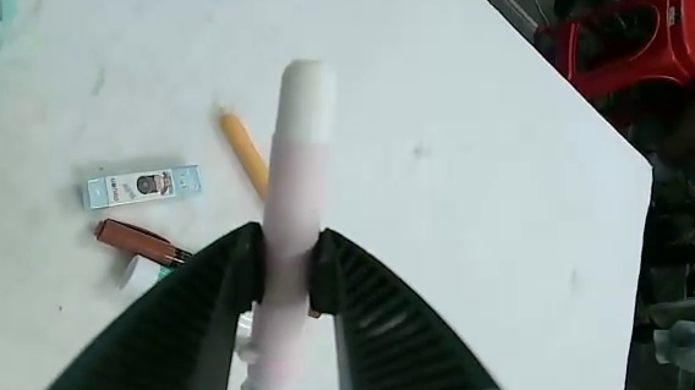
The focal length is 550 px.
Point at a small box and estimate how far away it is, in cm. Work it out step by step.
Position in the image: (176, 181)
Edges: (84, 194), (200, 180)
Apparent size = √((200 - 84)² + (194 - 180)²) = 117 px
Real size ≈ 6.3 cm
Distance = focal length · real size / apparent size = 550 · 6.3 / 117 = 29.6 cm
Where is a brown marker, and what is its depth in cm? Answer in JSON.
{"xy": [130, 239], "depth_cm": 28.5}
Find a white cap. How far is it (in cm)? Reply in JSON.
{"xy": [144, 273], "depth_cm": 28.8}
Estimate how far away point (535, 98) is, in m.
0.514
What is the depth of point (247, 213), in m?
0.336
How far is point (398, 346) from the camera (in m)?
0.098
